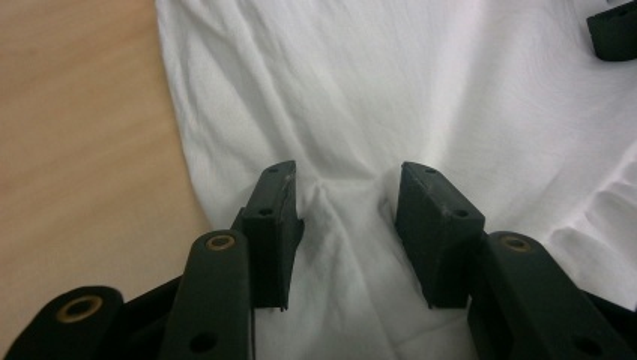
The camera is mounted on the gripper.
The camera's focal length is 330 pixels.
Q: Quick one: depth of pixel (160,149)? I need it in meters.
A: 0.120 metres
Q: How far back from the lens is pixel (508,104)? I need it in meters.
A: 0.120 metres
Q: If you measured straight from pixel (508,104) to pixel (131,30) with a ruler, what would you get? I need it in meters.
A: 0.163 metres
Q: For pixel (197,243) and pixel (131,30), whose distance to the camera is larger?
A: Pixel (131,30)
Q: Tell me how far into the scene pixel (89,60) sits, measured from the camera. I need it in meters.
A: 0.139 metres
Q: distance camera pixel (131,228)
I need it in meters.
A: 0.107 metres
